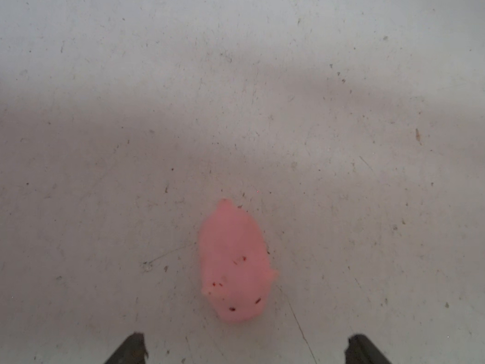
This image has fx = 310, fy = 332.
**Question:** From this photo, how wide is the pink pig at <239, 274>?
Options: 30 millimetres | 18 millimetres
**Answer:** 30 millimetres

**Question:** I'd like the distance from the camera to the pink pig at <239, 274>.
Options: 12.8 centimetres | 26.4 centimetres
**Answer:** 12.8 centimetres

